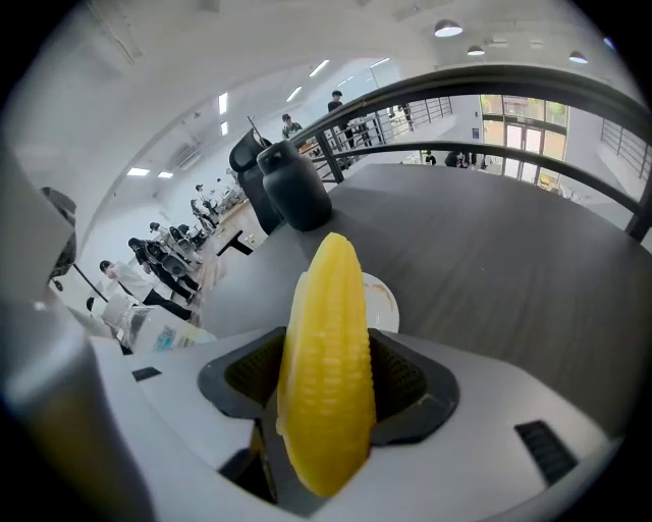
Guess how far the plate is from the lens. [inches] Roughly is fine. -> 7 inches
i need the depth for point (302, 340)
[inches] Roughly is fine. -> 3 inches
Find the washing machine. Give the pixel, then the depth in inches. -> I can't spot any washing machine.
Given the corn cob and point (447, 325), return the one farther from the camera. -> point (447, 325)
